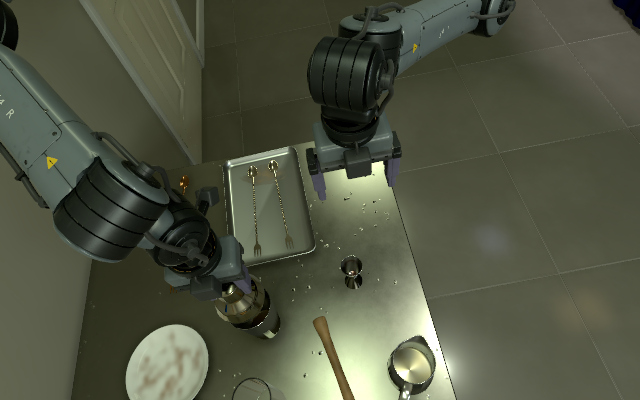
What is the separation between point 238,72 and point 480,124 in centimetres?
139.0

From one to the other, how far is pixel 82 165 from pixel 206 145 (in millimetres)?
1813

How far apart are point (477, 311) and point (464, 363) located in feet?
0.658

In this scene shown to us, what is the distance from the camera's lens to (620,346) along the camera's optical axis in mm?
1401

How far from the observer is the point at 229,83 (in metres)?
2.326

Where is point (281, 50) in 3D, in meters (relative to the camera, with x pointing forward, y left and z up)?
(2.420, 0.234, 0.908)

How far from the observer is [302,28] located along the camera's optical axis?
2.503 metres

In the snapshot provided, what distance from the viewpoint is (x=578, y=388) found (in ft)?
4.435

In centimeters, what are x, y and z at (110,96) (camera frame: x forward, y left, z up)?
(122.7, 64.5, 31.9)

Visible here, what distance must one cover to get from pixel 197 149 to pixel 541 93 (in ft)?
5.773

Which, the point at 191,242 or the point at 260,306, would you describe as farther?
the point at 260,306

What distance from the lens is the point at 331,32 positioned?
245.1 centimetres

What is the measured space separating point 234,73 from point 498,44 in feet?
4.972

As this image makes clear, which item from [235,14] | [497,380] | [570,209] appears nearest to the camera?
[497,380]

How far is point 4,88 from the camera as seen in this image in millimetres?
372

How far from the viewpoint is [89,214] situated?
33.9cm

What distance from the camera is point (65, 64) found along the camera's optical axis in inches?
40.40

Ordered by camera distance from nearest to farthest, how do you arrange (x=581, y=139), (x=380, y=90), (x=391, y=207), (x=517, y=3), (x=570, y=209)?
(x=380, y=90)
(x=391, y=207)
(x=570, y=209)
(x=581, y=139)
(x=517, y=3)

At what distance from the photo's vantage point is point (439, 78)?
84.61 inches

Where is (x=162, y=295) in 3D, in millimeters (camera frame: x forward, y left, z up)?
(896, 354, -215)

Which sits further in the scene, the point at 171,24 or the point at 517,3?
the point at 517,3

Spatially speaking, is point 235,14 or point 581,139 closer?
point 581,139

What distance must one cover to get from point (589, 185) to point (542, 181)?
0.188 m
